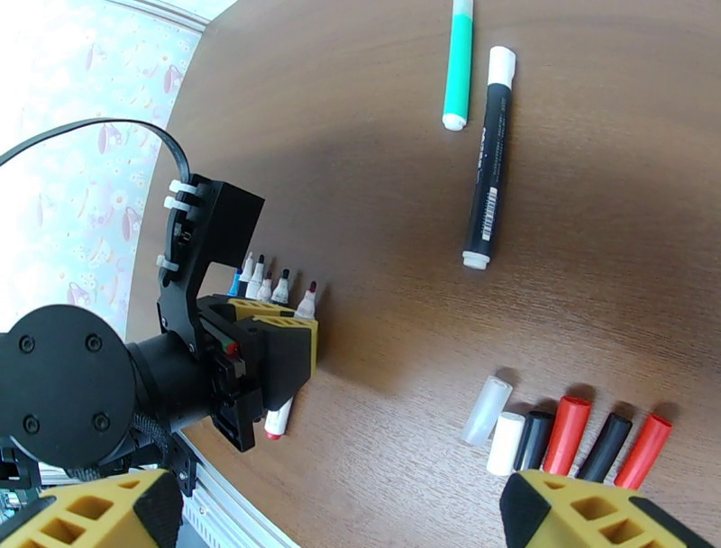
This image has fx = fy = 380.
Question: Would taping a card over the left half of the image leave the white cap seen at column 501, row 59 mostly uncovered?
Answer: yes

Question: Hit the red cap seen at column 574, row 409 sideways toward the farthest side edge of the frame. Which way is that, left or right?
Answer: left

